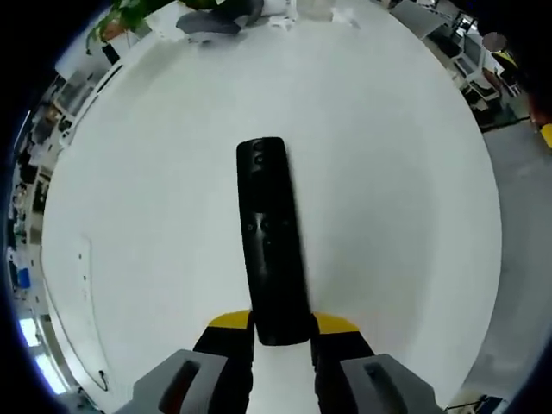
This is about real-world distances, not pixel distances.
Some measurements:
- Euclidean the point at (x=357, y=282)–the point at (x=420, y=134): 17 centimeters
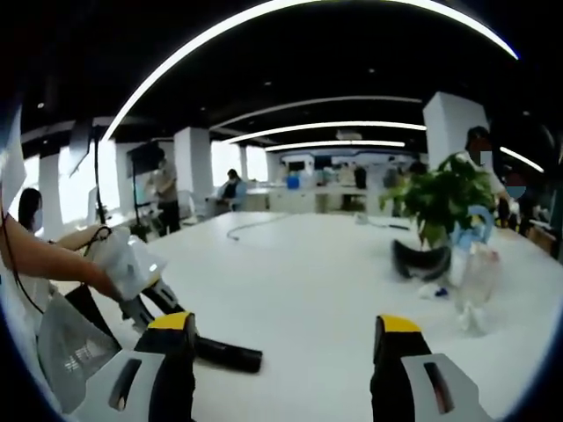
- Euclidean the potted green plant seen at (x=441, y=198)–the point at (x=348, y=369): 44 centimeters
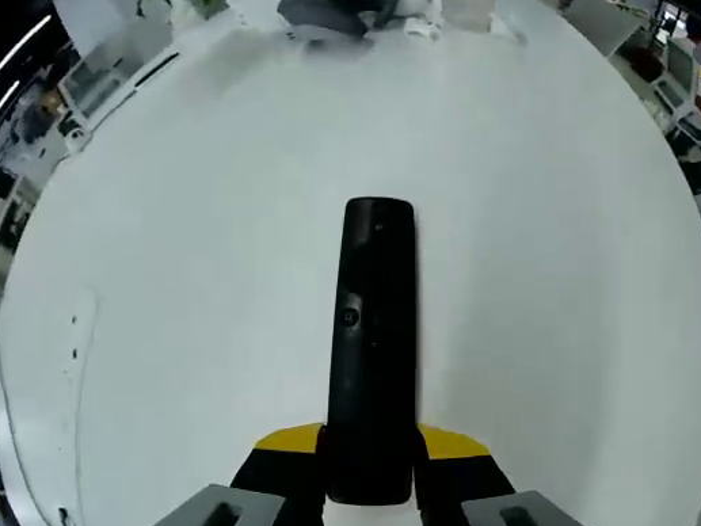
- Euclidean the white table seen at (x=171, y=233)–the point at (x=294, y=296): 12 centimeters
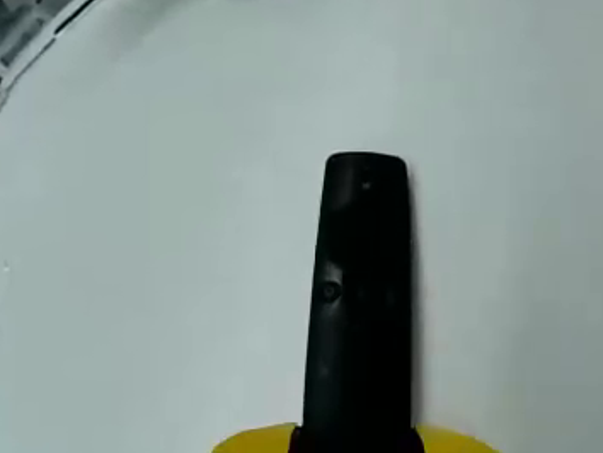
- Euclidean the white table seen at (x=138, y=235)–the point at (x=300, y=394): 13 centimeters
